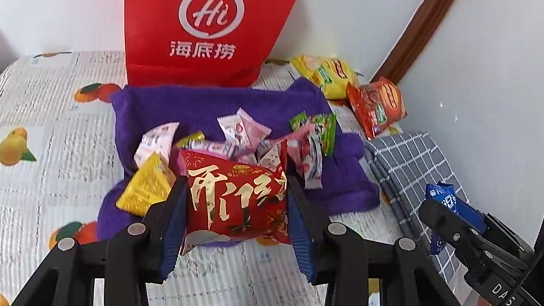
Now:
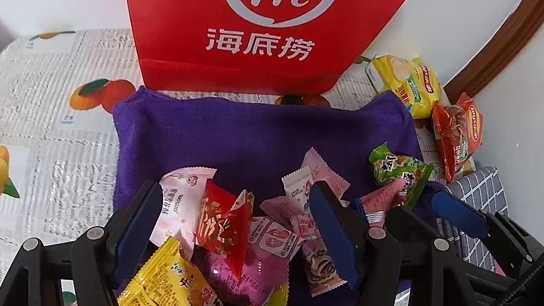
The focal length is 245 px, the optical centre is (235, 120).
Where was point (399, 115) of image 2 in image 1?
[311, 92]
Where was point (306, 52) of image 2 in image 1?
[231, 53]
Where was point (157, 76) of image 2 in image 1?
[138, 75]
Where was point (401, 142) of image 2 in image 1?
[316, 110]
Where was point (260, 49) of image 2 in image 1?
[202, 53]
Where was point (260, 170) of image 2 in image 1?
[209, 129]
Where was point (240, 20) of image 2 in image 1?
[189, 35]
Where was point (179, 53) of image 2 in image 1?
[153, 58]
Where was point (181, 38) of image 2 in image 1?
[155, 48]
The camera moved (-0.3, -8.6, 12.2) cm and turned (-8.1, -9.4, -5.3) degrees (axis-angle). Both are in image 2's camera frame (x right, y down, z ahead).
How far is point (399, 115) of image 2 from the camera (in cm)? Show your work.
Match in image 1: (311, 92)
Lens distortion: too large to triangulate
Depth ≈ 26.7 cm
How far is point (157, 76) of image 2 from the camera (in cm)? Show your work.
Match in image 1: (138, 75)
Lens distortion: too large to triangulate
Depth ≈ 24.5 cm
